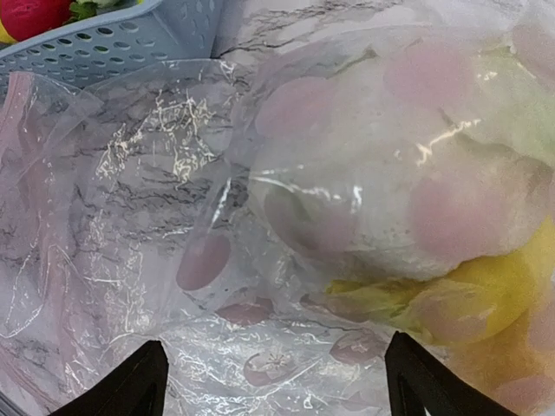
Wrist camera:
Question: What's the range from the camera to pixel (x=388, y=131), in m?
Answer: 0.076 meters

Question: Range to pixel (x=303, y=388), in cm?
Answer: 15.5 centimeters

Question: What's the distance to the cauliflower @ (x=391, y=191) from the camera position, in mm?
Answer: 75 millimeters

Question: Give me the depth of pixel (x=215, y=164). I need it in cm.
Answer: 17.2 centimeters

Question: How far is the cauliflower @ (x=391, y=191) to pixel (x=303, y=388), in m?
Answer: 0.140 meters

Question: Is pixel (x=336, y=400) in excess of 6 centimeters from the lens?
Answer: yes

